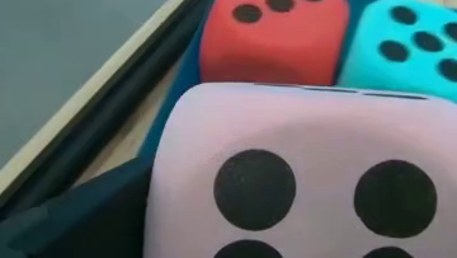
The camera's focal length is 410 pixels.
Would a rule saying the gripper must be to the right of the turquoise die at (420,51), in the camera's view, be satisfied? No.
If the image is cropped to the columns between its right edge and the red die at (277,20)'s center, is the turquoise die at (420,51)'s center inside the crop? Yes.
